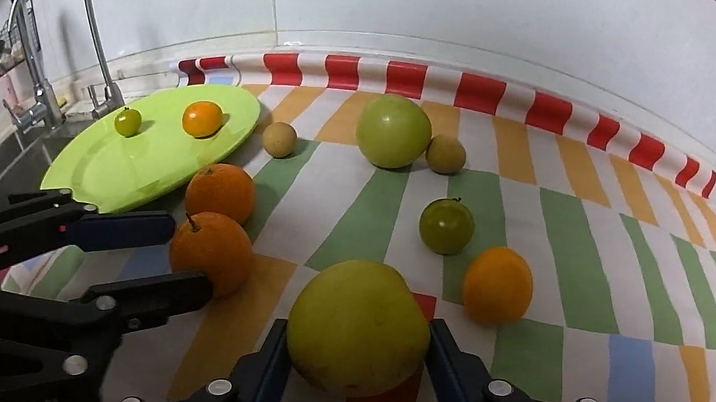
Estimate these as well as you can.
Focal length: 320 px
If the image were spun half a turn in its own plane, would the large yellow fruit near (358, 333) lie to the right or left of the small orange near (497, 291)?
right
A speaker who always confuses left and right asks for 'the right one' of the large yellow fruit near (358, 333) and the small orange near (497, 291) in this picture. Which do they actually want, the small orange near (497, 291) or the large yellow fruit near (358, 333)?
the large yellow fruit
